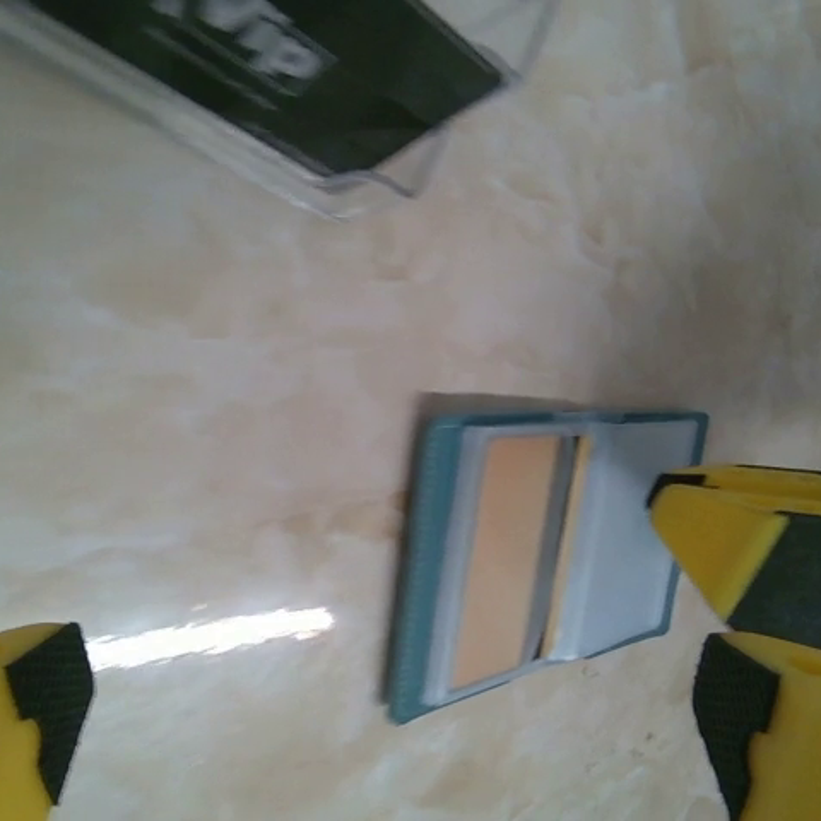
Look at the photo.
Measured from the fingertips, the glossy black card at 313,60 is twelve centimetres away.
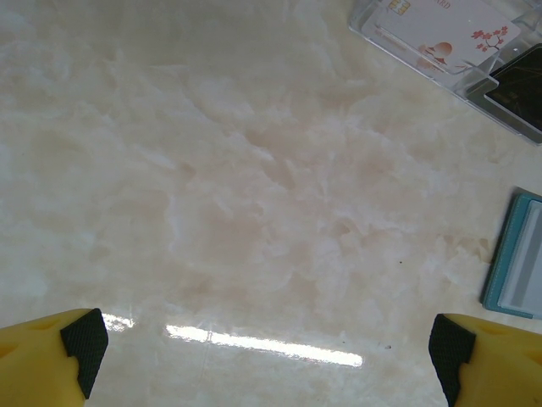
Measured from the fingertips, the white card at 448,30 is twenty-three centimetres away.
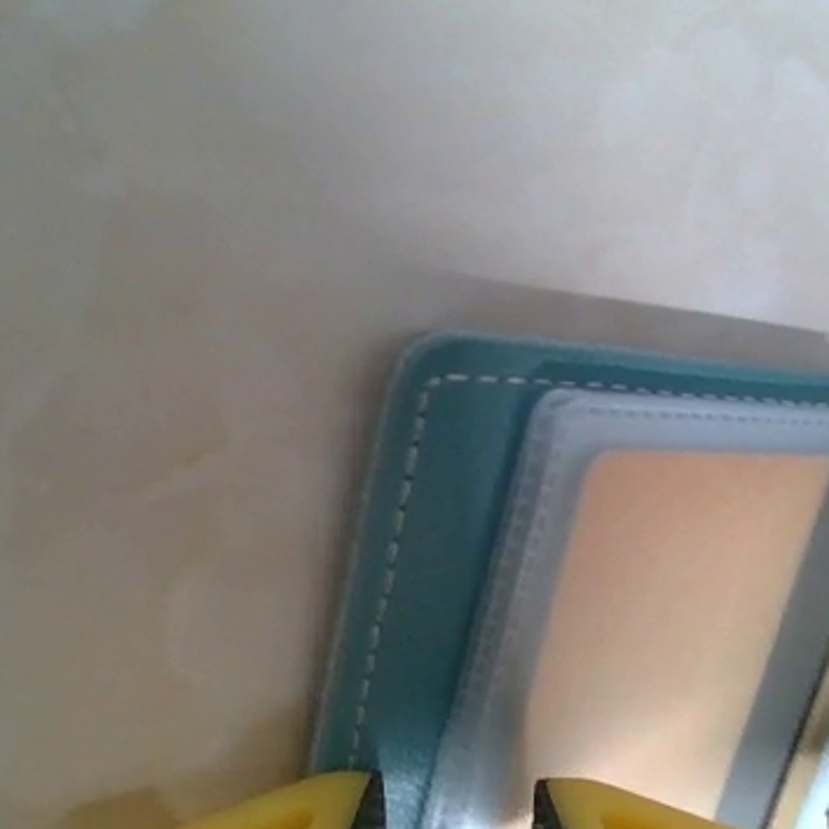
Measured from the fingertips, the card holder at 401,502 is three centimetres away.
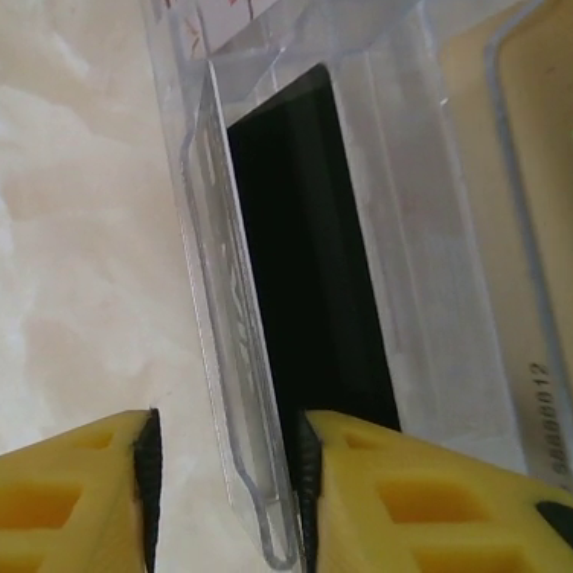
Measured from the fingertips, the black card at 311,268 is three centimetres away.
